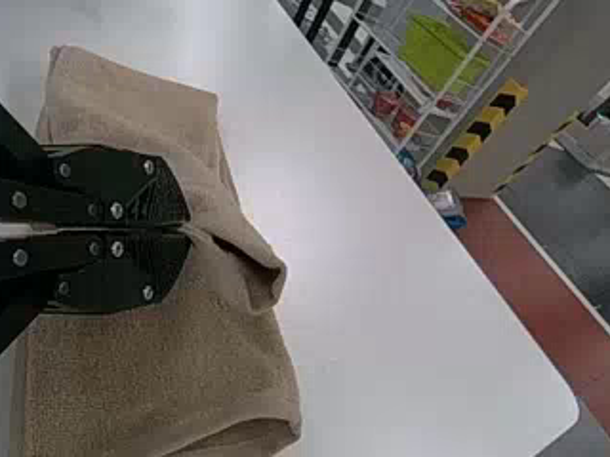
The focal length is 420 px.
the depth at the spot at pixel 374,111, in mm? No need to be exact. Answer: approx. 1970 millimeters
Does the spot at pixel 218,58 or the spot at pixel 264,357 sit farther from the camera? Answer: the spot at pixel 218,58
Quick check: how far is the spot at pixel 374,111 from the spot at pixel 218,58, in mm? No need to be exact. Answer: approx. 1449 millimeters
